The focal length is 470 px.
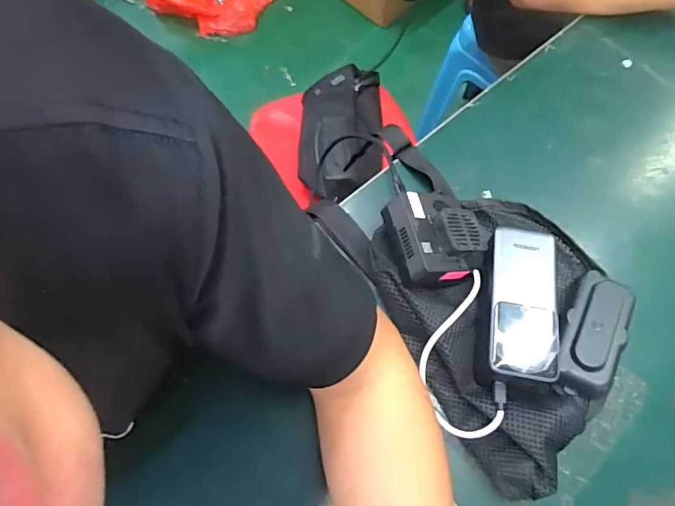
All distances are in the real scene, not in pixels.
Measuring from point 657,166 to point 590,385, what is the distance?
26.3 cm

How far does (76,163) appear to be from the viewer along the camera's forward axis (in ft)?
0.52

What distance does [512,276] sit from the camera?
1.260 ft

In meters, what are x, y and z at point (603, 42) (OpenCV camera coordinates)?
(0.311, -0.245, 0.534)

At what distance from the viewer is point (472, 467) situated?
377 millimetres

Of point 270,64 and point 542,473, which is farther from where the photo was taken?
point 270,64

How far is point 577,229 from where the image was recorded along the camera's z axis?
453 mm

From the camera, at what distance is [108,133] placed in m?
0.15

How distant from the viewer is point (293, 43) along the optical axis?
55.27 inches

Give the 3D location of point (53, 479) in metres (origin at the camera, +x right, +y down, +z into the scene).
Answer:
(-0.052, 0.042, 0.091)

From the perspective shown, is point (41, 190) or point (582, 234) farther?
point (582, 234)

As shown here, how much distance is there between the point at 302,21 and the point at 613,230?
1242mm

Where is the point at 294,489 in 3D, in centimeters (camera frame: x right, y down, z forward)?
(-3.4, 19.4, 39.1)

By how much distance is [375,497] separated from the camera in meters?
0.32

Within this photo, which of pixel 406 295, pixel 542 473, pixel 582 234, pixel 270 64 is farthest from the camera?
pixel 270 64

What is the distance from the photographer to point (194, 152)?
17.9 cm

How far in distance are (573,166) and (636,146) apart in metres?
0.07

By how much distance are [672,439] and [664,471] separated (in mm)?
27

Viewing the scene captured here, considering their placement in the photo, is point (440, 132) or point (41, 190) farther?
point (440, 132)

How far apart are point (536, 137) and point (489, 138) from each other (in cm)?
5.0

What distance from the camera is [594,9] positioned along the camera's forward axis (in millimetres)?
537

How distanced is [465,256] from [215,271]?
25.5 cm

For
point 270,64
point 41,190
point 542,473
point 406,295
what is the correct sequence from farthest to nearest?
point 270,64, point 406,295, point 542,473, point 41,190
